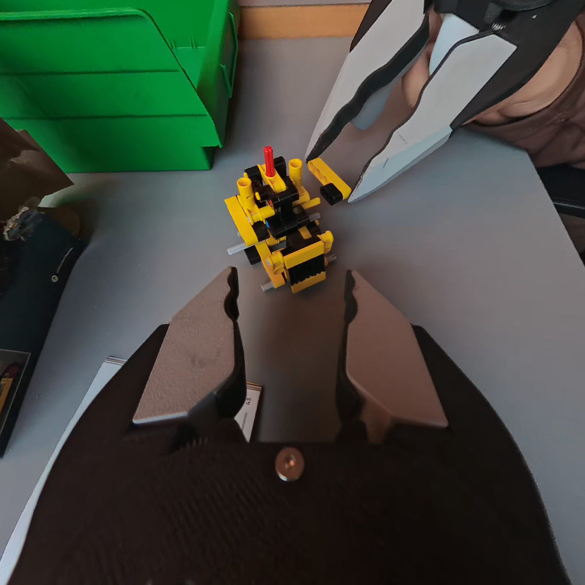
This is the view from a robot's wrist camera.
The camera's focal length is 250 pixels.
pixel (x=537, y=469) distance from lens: 5.2 inches
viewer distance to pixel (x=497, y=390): 5.8 inches
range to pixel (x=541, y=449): 5.4 inches
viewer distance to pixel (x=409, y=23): 5.4 inches
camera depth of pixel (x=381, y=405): 2.5 inches
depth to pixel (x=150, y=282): 6.9 inches
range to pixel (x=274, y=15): 10.7 inches
